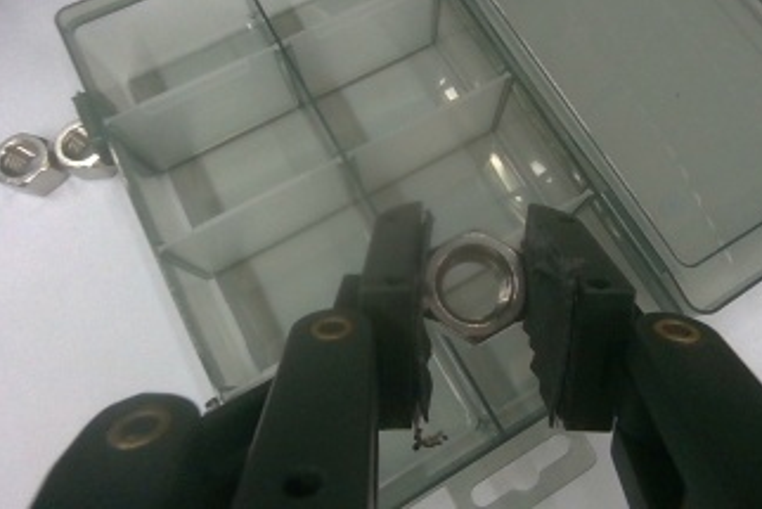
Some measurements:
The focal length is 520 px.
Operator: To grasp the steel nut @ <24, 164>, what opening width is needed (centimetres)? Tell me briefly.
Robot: Close to 1.9 cm.
